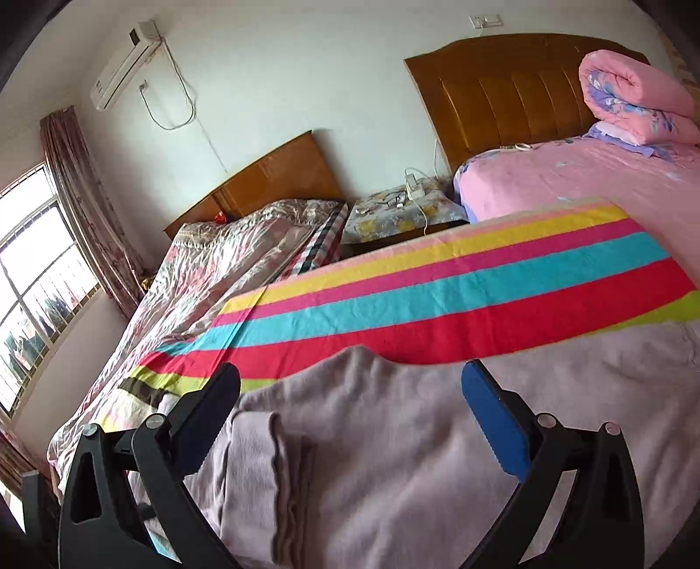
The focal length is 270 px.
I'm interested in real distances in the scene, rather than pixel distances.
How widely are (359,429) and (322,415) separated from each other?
0.143 ft

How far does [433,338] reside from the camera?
0.273 metres

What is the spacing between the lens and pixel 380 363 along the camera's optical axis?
254 millimetres

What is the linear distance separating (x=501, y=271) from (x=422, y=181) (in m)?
1.091

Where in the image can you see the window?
[40, 279]

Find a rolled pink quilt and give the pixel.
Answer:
[630, 96]

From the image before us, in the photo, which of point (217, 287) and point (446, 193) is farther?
point (446, 193)

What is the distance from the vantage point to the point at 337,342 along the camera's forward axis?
33.2 centimetres

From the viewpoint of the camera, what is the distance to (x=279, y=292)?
509 mm

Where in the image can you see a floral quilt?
(209, 279)

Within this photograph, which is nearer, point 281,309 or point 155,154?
point 281,309

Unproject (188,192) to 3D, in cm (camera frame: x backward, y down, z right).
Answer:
(-166.3, -72.1, -120.7)

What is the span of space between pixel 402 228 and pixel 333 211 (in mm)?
449

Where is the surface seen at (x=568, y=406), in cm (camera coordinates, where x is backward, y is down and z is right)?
(-13.1, 8.2, 15.3)

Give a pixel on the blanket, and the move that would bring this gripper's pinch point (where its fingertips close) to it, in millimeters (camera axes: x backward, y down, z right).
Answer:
[438, 298], offset (-185, -26, 104)

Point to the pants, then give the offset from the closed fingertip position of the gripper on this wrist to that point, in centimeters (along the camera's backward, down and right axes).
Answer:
(393, 460), offset (-4.5, 9.2, 3.1)

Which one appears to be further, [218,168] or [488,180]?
[218,168]

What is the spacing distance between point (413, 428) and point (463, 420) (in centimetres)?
4.0

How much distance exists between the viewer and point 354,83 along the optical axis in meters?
1.116

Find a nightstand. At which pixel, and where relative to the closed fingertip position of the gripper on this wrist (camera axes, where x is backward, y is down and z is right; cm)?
(403, 210), offset (-99.4, -37.5, 22.3)

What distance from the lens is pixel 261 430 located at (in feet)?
0.694

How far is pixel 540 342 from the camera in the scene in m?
0.204

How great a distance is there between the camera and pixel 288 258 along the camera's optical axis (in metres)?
1.153
